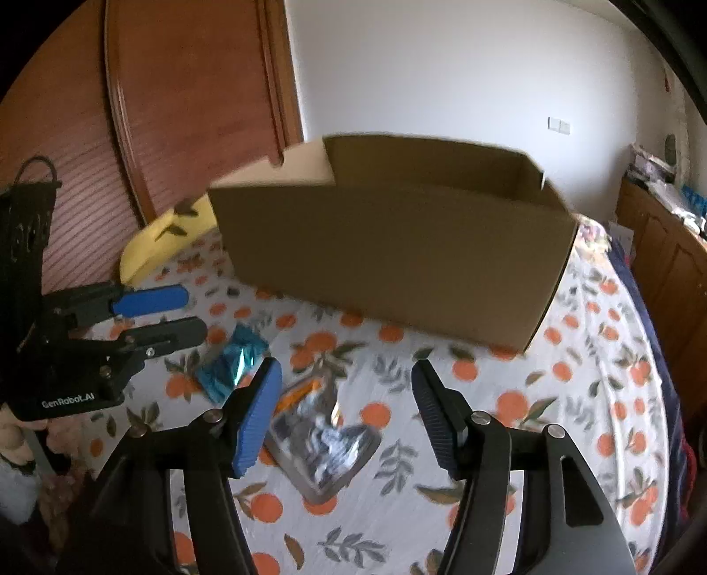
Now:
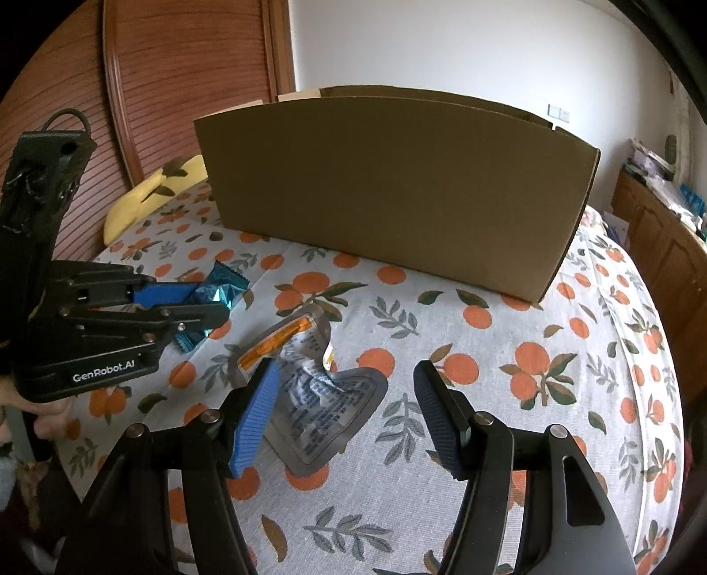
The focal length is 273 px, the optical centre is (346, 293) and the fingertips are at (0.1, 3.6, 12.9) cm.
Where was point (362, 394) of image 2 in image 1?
[363, 443]
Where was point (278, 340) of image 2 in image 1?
[295, 398]
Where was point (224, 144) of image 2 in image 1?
[238, 214]
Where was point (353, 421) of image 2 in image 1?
[355, 463]
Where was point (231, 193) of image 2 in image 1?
[246, 255]
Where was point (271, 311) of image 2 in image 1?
[288, 369]
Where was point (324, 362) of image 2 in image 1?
[332, 417]
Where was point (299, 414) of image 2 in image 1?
[313, 458]
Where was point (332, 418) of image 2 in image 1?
[338, 461]
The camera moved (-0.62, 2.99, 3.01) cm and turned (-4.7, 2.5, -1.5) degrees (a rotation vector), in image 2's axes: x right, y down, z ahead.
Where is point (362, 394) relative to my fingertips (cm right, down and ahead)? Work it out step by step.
Match in image 1: (363, 443)
Lens distortion: too large to triangulate
Depth by eye ≈ 11.9 cm
Right of the camera ≈ 0.7 cm
Down from the camera ≈ 4.6 cm
Offset = (right, down, depth) − fingertips = (0.7, 4.6, 11.9) − (0.1, 3.6, 12.9) = (0.6, 1.0, -1.0) cm
Would closing now pinch that exact spot? yes
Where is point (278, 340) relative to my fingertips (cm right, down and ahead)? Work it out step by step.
Match in image 1: (295, 398)
Lens distortion: too large to triangulate
Depth by eye ≈ 14.8 cm
Right of the camera ≈ -3.8 cm
Down from the camera ≈ 2.7 cm
Offset = (right, down, depth) − fingertips = (-3.8, 2.7, 14.8) − (0.1, 3.6, 12.9) = (-3.9, -0.9, 1.9) cm
Would closing now pinch that exact spot? no
